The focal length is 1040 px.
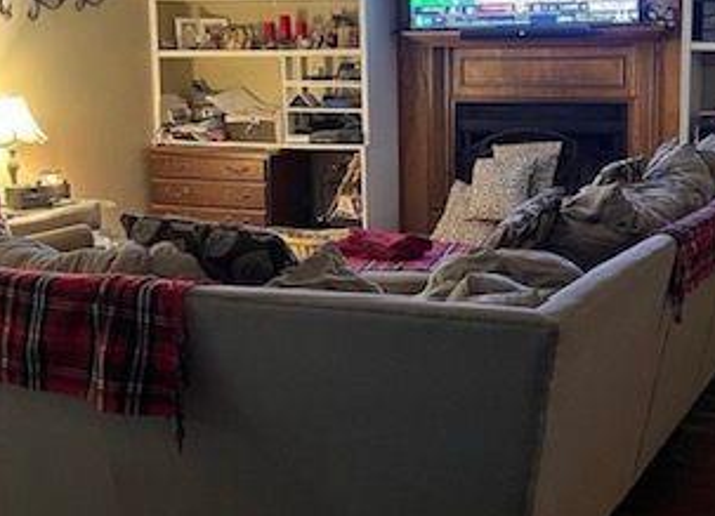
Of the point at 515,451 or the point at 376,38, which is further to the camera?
the point at 376,38

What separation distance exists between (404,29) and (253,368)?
4.73 meters

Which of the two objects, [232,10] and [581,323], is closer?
[581,323]

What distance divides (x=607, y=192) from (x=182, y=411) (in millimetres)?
1172

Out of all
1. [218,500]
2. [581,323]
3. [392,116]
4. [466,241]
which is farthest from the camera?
[392,116]

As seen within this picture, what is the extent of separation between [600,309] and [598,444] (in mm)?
432

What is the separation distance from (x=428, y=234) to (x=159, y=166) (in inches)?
69.3

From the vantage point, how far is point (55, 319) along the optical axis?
87.7 inches

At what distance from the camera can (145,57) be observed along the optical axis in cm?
684

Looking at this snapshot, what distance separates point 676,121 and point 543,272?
401 centimetres

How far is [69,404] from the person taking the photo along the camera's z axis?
231cm

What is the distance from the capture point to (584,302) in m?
1.88

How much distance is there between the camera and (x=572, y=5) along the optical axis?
19.0 feet

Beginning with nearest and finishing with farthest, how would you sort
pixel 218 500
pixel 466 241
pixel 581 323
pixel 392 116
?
pixel 581 323
pixel 218 500
pixel 466 241
pixel 392 116

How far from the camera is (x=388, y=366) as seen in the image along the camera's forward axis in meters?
1.91

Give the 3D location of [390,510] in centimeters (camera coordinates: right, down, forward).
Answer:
(7, 48, 204)

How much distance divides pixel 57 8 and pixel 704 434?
14.4 feet

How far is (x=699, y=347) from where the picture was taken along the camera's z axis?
10.3 ft

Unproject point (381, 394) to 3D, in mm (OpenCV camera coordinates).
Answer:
(46, 251, 1943)

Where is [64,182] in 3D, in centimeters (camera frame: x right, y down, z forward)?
(-160, -42, 596)

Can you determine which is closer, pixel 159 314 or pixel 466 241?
pixel 159 314

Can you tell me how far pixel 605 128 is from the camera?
5.95m

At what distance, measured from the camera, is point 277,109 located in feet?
22.6
